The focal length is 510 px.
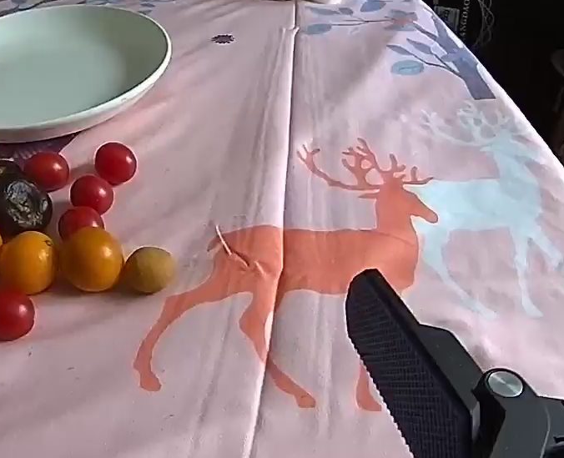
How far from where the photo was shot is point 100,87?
17.44 inches

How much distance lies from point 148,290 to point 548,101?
1.649m

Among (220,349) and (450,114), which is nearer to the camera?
(220,349)

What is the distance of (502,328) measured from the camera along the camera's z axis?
0.960 ft

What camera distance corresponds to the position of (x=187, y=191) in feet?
1.187

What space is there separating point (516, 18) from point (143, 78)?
1.413m

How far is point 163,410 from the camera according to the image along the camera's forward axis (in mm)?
233

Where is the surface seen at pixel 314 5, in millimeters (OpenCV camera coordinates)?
(53, -292, 642)

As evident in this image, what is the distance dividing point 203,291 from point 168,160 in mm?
135

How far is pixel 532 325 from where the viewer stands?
29.3 centimetres

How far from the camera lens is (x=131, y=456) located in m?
0.211

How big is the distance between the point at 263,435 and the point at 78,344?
0.108m

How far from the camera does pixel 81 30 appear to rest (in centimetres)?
50.5

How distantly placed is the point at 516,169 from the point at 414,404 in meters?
0.364

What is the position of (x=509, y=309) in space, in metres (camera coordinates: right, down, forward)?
(0.146, 0.055, 0.303)

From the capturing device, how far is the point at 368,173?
39.4cm

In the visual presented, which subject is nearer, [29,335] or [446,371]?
[446,371]

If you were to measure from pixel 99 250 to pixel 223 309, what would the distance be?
3.02 inches

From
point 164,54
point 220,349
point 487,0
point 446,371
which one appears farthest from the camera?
point 487,0

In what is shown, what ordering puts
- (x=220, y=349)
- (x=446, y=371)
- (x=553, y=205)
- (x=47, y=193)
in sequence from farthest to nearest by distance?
(x=553, y=205) > (x=47, y=193) > (x=220, y=349) > (x=446, y=371)

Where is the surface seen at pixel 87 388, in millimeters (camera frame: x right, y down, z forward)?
(-91, 83, 236)

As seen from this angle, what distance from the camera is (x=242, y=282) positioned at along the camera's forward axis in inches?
11.97

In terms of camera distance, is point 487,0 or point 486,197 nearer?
point 486,197
